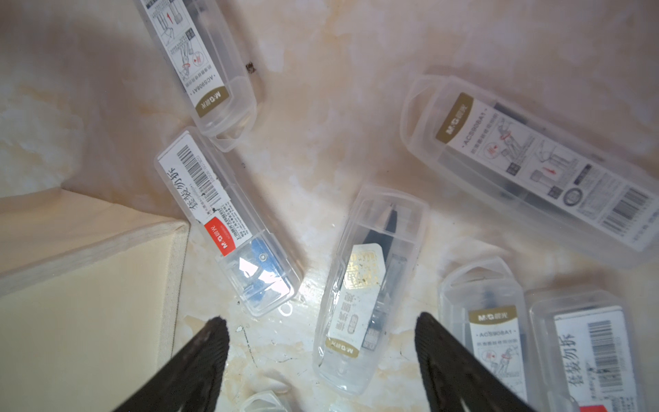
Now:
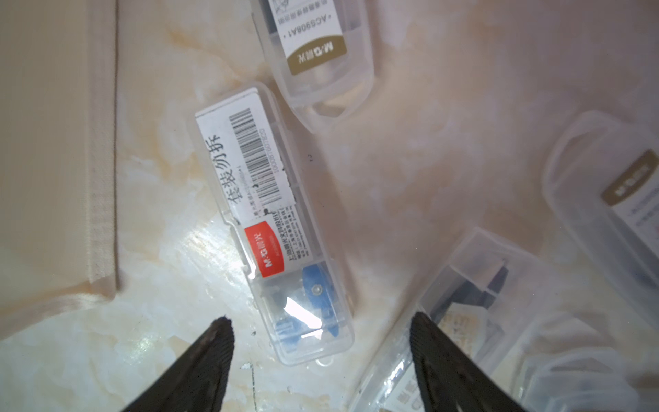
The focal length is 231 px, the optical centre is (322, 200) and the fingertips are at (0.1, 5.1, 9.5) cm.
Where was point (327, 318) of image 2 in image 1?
[277, 277]
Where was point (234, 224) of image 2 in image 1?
[197, 223]
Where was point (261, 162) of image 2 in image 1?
[202, 177]
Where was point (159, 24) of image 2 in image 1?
[132, 105]
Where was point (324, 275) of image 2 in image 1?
[264, 245]
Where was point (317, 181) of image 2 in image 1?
[252, 180]
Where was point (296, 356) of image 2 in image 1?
[261, 308]
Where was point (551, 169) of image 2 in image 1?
[403, 126]
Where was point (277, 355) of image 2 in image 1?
[248, 311]
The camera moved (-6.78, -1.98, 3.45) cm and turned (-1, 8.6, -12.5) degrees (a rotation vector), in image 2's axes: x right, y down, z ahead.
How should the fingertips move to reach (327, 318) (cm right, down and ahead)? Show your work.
Same point in image 1: (277, 277)
Lens distortion: small
Corrected for the turn = (277, 277) rotated by (1, -8.6, 12.5) degrees = (224, 260)
Disparity in x = 224 - 327 = -103 px
Pixels from centre = 224 - 322 = -98 px
Depth = (focal length * move right - pixels from centre * move ahead) / disparity = (231 * (-6.78) - (-98) * 3.45) / (-103) = (-1566.18 - (-338.1)) / (-103) = -1228.08 / (-103) = 11.9 cm
Right of the camera: about 0.3 cm
Down from the camera: about 5.7 cm
From the fingertips = (right, down, depth) - fingertips = (0.3, 5.7, 11.9) - (0.1, 5.1, 9.5) = (0.2, 0.6, 2.4) cm
If I closed now, would that point be between the fingertips? no
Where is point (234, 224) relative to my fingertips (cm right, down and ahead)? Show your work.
Same point in image 1: (197, 223)
Lens distortion: small
Corrected for the turn = (197, 223) rotated by (1, -8.6, 12.5) degrees = (146, 187)
Disparity in x = 146 - 234 = -88 px
Pixels from centre = 146 - 322 = -176 px
Depth = (focal length * move right - pixels from centre * move ahead) / disparity = (231 * (-6.78) - (-176) * 3.45) / (-88) = (-1566.18 - (-607.2)) / (-88) = -958.98 / (-88) = 10.9 cm
Right of the camera = (x - centre x) * depth / focal length = (234 - 322) * 10.9 / 231 = -4.2 cm
Down from the camera = (y - centre y) * depth / focal length = (224 - 200) * 10.9 / 231 = 1.1 cm
From the fingertips = (right, down, depth) - fingertips = (-4.2, 1.1, 10.9) - (0.1, 5.1, 9.5) = (-4.3, -4.0, 1.4) cm
If I closed now, would that point be between the fingertips? no
